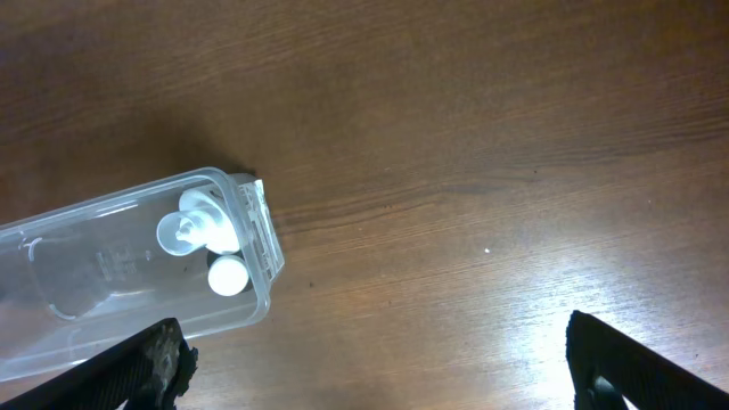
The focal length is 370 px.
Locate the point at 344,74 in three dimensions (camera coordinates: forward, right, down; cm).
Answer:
(36.3, -1.6, -12.7)

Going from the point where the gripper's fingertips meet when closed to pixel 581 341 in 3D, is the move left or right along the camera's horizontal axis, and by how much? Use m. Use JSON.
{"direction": "right", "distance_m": 0.053}

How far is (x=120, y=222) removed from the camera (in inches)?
15.95

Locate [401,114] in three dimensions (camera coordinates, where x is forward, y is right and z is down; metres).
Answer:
(0.365, 0.040, -0.088)

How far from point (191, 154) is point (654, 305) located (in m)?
0.504

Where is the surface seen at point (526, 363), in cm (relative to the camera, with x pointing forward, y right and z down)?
(39.6, 17.9, 17.3)

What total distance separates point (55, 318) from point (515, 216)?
533mm

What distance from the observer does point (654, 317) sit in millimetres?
377

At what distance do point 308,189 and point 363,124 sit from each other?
8.8 cm

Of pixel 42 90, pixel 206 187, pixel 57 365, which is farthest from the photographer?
pixel 42 90

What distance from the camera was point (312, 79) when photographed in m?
0.366

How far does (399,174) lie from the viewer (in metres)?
0.374

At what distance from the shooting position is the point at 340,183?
0.380m

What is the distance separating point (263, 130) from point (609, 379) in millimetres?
355

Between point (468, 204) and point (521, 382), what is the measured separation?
206 mm

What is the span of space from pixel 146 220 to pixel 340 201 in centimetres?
21.5

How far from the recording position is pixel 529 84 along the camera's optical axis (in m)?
0.351

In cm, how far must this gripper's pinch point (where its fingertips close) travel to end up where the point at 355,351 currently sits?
33.9

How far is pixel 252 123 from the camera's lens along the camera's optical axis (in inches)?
14.86

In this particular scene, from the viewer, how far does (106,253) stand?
41.3cm

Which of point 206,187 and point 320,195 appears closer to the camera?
point 206,187

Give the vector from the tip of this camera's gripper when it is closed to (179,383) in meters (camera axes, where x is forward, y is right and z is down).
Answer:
(-0.001, -0.046, 0.011)

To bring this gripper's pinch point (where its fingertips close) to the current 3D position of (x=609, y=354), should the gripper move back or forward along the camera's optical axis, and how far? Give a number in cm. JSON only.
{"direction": "back", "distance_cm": 1.8}

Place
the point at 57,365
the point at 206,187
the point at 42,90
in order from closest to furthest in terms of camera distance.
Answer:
the point at 206,187, the point at 57,365, the point at 42,90

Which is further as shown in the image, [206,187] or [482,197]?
[482,197]

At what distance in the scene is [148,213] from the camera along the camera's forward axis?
0.401 m
